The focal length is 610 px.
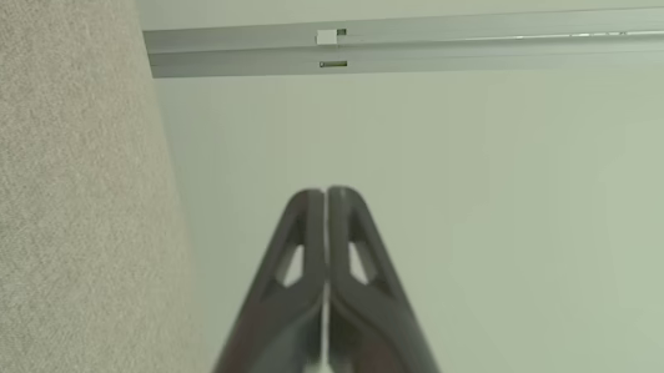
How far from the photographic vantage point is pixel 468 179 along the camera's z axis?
84.0 centimetres

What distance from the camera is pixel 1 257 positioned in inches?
9.13

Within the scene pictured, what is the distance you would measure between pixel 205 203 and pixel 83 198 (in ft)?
1.942

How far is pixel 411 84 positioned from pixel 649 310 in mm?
537

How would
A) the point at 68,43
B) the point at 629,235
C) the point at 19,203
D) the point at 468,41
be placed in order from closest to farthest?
the point at 19,203 → the point at 68,43 → the point at 468,41 → the point at 629,235

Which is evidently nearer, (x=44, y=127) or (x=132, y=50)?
(x=44, y=127)

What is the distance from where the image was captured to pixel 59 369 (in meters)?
0.273

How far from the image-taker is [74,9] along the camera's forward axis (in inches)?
11.68

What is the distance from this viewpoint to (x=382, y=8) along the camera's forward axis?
71.1 centimetres

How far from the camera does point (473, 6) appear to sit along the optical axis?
70.3 centimetres

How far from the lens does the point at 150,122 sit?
1.369ft

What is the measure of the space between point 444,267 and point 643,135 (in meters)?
0.330

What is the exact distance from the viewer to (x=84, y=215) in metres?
0.302

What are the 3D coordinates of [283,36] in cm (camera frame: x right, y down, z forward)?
(-5.8, -18.4, 73.6)

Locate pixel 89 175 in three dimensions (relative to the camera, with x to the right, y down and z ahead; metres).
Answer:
(-0.125, -0.006, 0.309)

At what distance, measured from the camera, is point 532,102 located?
76.6 cm

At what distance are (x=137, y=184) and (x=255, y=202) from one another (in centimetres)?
50.3

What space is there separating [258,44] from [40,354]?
21.51 inches

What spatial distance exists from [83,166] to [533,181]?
0.665m

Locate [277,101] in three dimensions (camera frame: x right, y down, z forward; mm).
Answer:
(-70, -112, 790)

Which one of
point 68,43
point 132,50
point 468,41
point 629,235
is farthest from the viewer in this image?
point 629,235

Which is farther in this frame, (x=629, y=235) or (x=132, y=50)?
(x=629, y=235)
